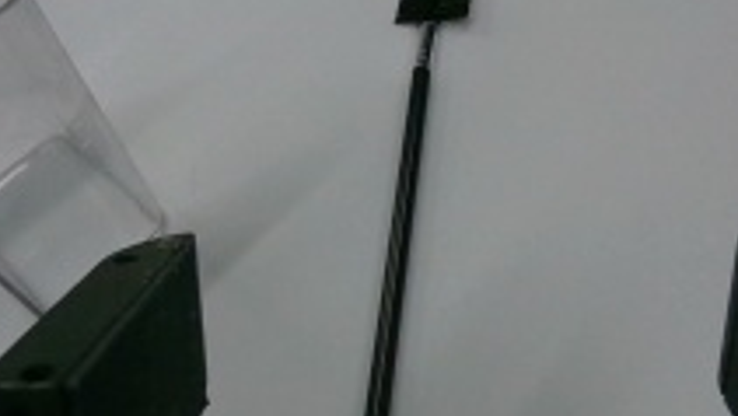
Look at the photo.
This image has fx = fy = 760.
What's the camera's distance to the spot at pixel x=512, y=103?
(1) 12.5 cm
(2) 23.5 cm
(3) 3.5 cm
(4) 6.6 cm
(2)
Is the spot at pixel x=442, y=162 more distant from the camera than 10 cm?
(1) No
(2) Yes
(2)
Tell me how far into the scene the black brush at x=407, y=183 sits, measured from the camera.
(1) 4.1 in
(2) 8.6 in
(2)
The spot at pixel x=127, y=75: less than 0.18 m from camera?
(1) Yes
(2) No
(2)
